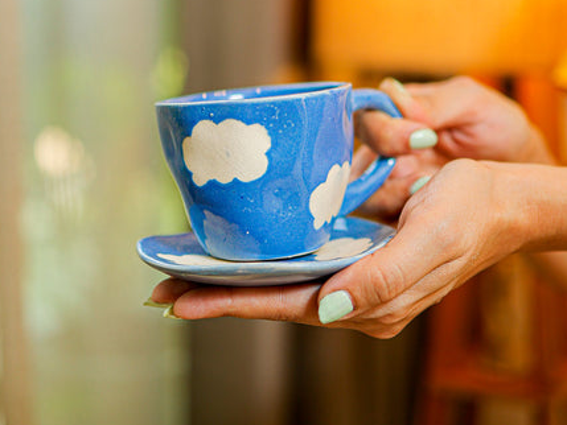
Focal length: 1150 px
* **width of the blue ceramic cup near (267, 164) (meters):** 0.09
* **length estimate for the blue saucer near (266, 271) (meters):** 0.13
